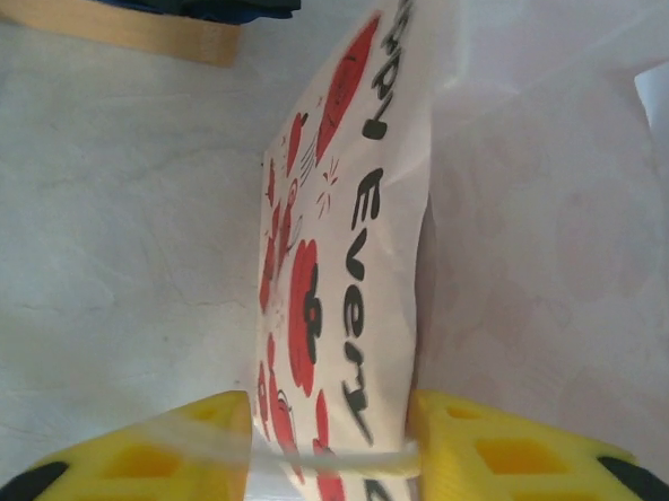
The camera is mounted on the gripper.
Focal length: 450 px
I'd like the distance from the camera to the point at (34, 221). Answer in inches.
Roughly 11.4 in
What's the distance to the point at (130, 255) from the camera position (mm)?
Roughly 309 mm
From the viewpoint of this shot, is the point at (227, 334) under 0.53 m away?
Yes
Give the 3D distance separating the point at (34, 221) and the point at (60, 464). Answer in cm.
Roughly 28.4 cm
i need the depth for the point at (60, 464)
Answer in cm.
Roughly 6.2 cm
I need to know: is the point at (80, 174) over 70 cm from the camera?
No
